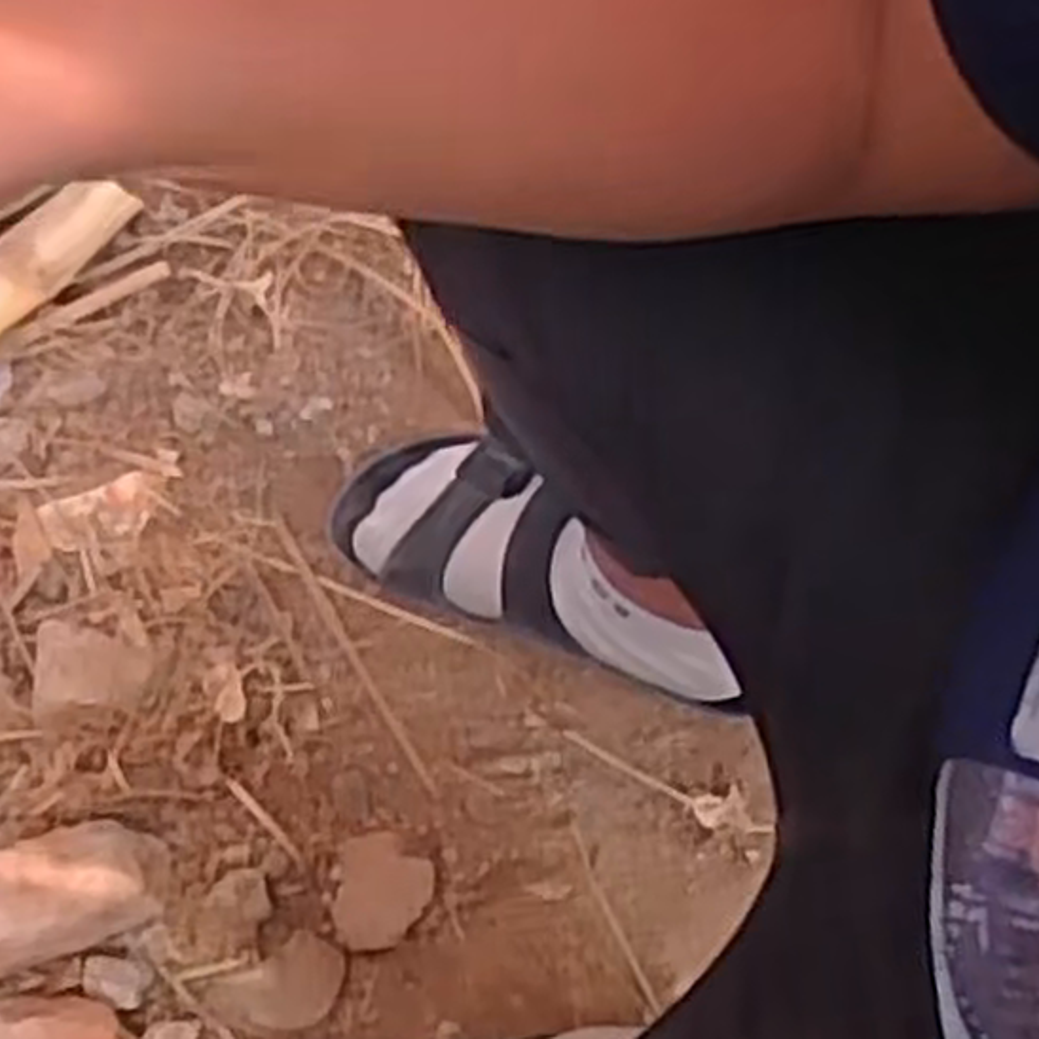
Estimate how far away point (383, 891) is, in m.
0.761
